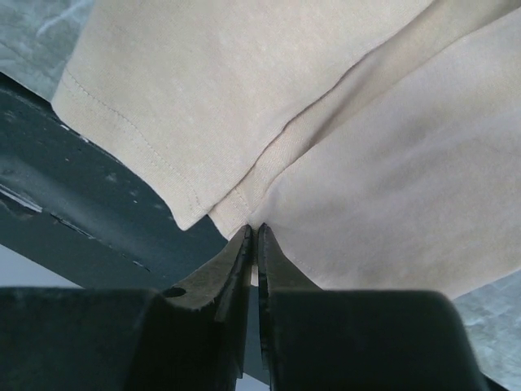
Q: how far r the fingers from the tan cloth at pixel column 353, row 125
A: 6.6cm
